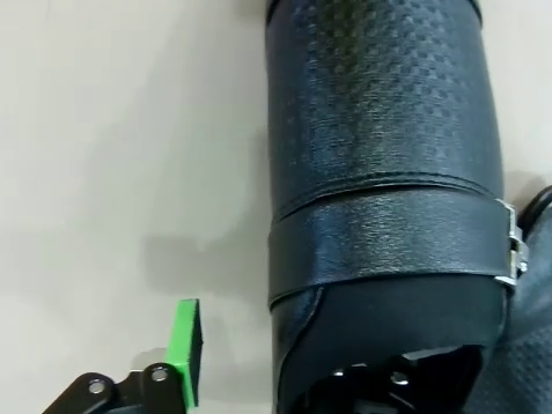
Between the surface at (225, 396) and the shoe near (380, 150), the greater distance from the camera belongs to the surface at (225, 396).
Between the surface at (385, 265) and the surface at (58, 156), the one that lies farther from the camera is the surface at (58, 156).
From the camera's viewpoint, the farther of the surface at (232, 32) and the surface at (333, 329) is the surface at (232, 32).
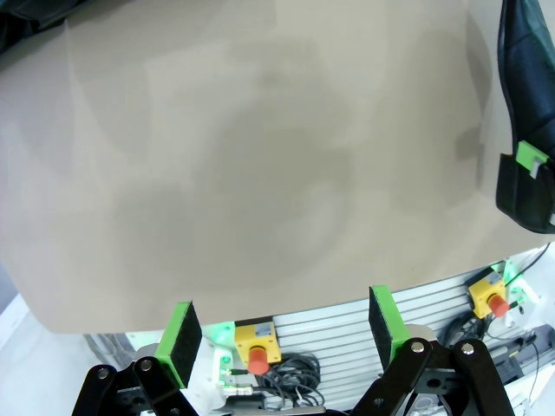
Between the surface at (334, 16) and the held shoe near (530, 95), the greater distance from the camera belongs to the surface at (334, 16).
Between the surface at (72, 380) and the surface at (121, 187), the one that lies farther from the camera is the surface at (72, 380).
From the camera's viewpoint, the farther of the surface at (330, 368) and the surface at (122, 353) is the surface at (122, 353).
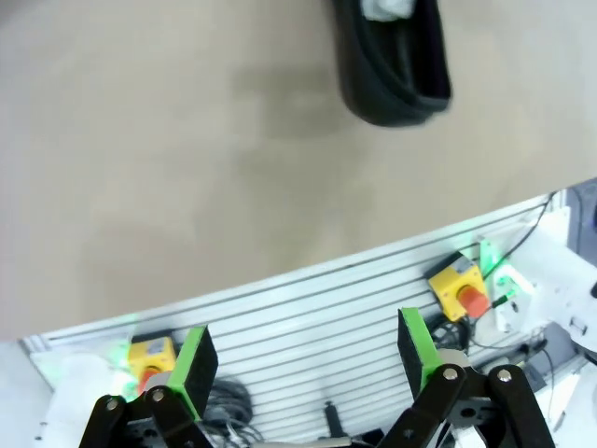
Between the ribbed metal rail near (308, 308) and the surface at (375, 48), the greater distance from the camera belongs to the ribbed metal rail near (308, 308).
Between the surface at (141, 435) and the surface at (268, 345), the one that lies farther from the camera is the surface at (268, 345).
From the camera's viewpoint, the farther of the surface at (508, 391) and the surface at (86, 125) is the surface at (86, 125).
